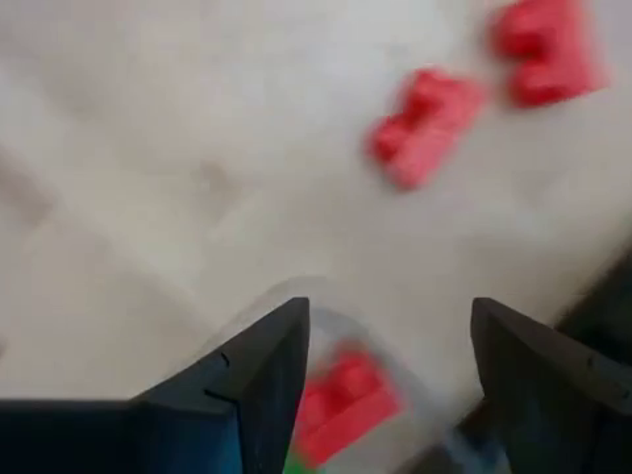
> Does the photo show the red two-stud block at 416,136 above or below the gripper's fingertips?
above
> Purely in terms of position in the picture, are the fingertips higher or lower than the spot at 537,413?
higher
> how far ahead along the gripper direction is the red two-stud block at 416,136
about 137 mm
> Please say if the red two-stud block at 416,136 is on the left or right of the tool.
right
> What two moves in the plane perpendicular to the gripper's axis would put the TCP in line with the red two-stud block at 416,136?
right 24 mm, then up 27 mm
